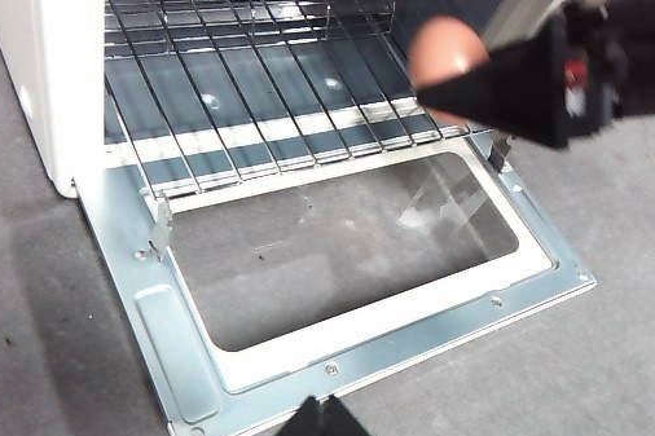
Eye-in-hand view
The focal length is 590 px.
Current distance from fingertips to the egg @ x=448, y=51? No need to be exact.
That's about 26 centimeters.

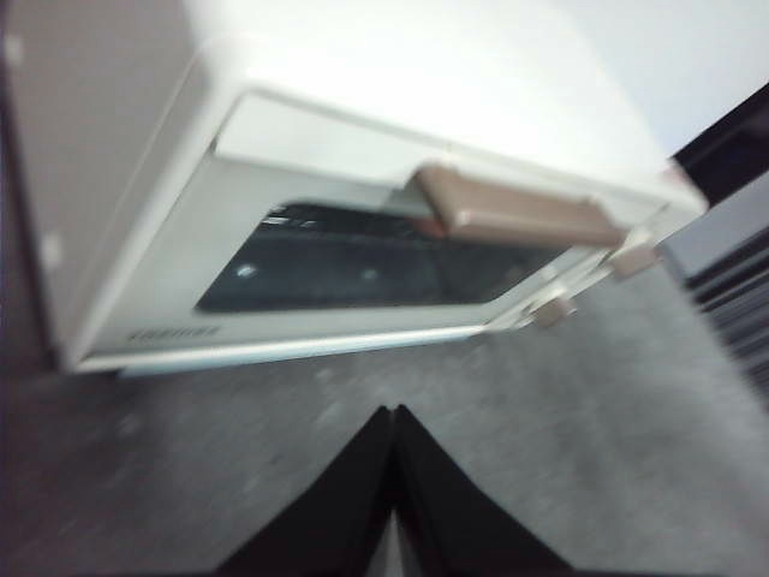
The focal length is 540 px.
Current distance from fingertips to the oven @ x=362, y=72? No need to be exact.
That's about 10 centimeters.

